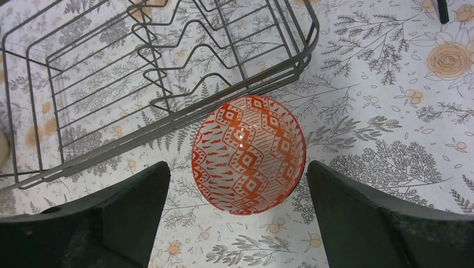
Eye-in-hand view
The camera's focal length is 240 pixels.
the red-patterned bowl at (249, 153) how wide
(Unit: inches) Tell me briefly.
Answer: I'd say 4.6 inches.
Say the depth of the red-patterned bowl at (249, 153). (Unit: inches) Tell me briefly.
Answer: I'd say 11.0 inches.
